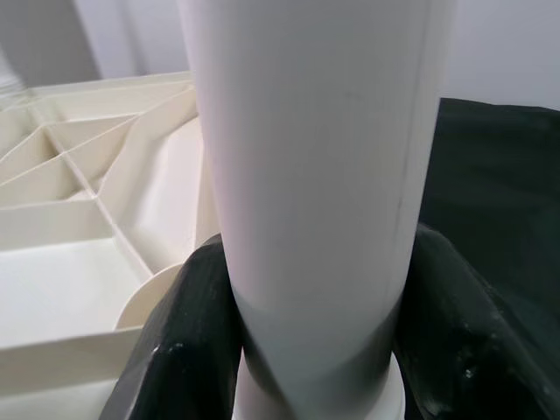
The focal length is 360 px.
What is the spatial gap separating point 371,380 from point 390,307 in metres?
0.018

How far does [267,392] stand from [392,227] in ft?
0.142

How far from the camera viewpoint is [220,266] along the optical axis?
0.217 feet

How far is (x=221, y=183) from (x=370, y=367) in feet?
0.152

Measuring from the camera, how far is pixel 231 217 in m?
0.059

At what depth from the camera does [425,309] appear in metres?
0.061

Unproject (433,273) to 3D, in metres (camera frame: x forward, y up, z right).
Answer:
(0.061, -0.012, 0.027)

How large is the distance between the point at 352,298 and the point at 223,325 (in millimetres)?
22

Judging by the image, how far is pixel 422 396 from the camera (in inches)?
2.43

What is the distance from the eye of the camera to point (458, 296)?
5.7cm

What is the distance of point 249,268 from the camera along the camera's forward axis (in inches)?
2.38

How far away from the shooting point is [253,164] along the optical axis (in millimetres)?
54

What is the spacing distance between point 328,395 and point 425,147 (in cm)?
5.0

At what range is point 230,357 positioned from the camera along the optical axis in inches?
2.45

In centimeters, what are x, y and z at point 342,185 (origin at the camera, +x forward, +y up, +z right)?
(5.2, 0.3, 0.9)

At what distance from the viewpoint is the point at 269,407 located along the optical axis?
0.238 feet

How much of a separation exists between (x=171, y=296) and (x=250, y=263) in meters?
0.015

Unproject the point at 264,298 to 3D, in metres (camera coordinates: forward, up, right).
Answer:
(0.062, -0.016, -0.003)
